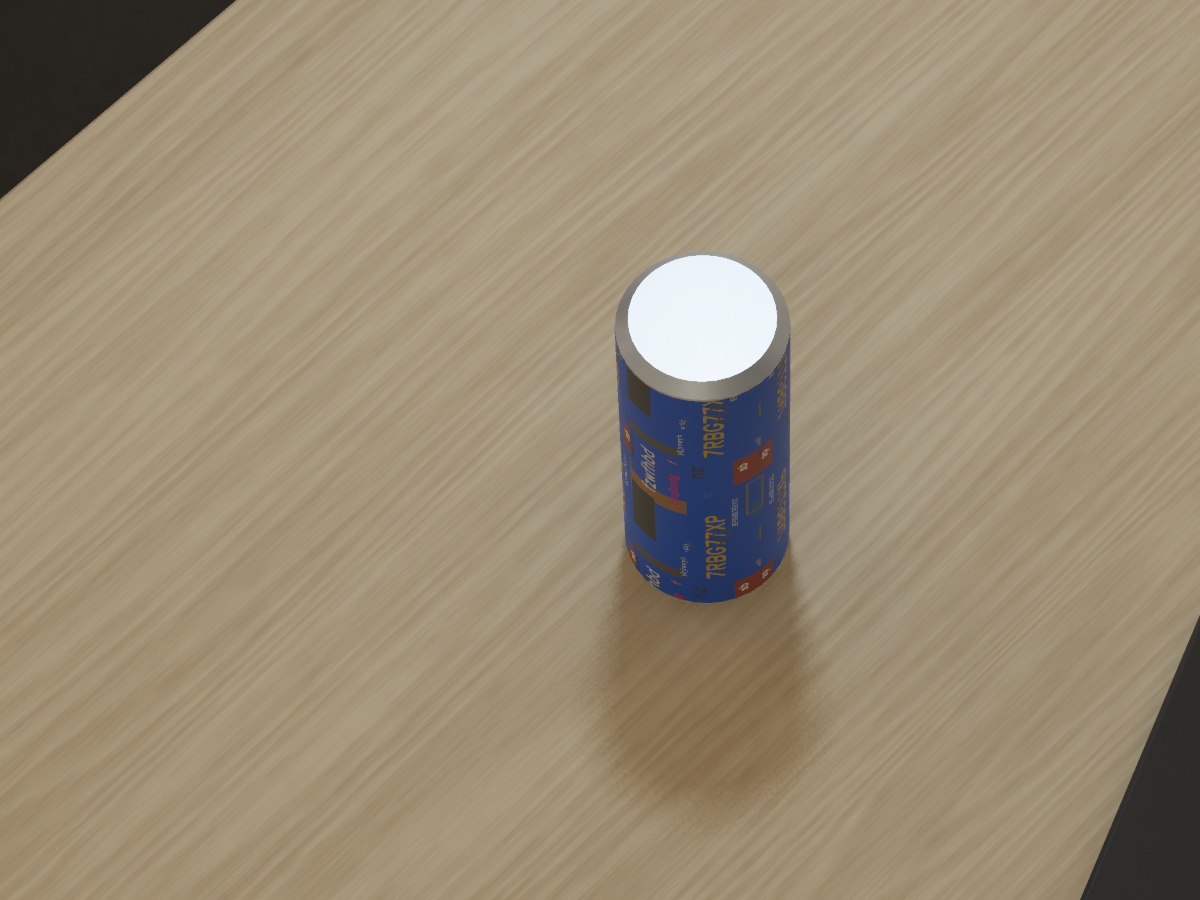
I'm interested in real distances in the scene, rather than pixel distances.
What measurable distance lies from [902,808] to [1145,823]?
76 mm

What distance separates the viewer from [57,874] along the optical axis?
1.576 meters

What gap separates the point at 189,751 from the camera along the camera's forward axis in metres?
1.597

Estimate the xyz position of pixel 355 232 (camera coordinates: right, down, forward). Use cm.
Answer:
(-8.2, -7.3, 169.6)

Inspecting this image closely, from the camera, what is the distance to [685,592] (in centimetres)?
160.9

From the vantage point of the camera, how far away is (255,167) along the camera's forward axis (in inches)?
67.33

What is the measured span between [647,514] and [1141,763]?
0.173m

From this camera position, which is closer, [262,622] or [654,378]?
[654,378]

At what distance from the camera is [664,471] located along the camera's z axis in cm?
154.8

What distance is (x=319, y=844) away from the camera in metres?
1.578

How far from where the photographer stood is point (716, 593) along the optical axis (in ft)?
5.275

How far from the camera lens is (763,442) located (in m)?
1.541

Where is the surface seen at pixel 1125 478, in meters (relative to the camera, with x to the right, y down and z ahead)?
(0.171, 0.009, 1.638)

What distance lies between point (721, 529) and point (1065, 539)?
0.409 feet

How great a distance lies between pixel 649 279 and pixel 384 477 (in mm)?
162
